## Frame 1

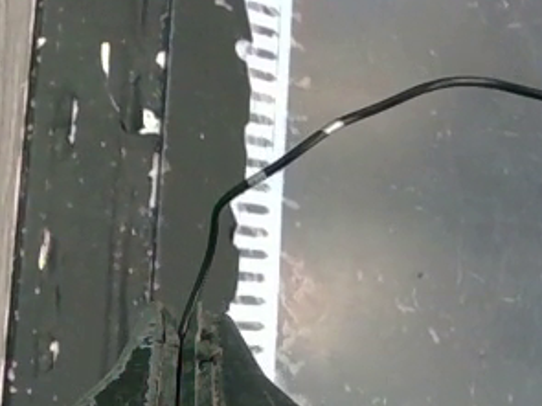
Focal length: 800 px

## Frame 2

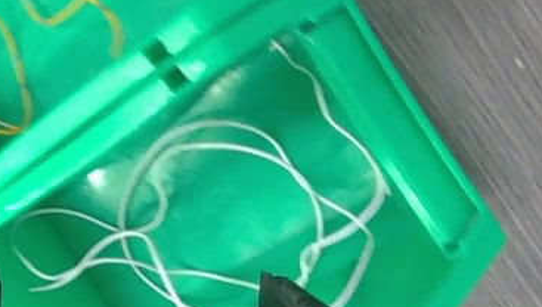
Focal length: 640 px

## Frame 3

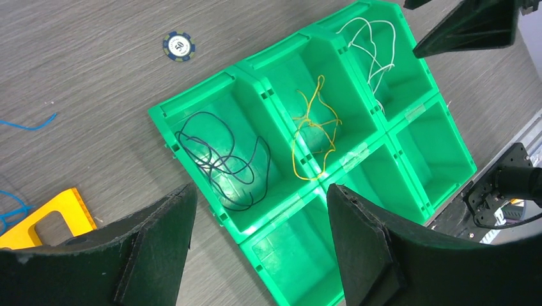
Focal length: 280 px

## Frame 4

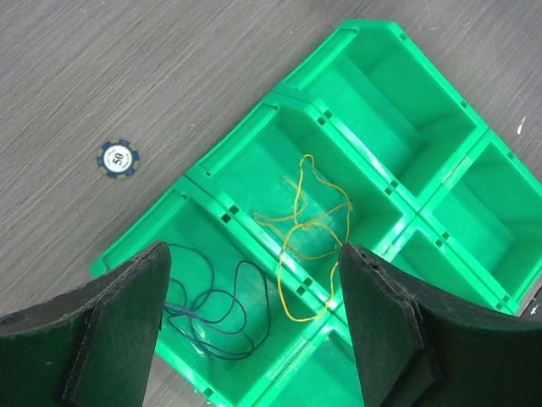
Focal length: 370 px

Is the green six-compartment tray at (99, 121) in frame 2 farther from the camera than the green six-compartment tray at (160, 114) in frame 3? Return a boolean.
false
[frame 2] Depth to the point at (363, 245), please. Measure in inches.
10.8 in
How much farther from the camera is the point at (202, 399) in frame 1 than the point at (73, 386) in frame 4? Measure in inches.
1.0 in
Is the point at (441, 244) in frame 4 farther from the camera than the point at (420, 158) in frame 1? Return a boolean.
false
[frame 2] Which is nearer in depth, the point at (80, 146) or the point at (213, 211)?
the point at (80, 146)
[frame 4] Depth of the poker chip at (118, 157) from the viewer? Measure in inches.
14.4 in
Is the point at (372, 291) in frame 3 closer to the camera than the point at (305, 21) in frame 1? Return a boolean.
true
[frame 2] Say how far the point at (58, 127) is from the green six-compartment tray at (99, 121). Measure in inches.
0.6 in
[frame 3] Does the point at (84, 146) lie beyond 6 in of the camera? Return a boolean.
true
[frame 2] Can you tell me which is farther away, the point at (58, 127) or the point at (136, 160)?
the point at (136, 160)
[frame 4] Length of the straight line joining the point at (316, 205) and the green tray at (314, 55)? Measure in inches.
6.2 in
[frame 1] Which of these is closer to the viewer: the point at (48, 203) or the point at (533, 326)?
the point at (48, 203)
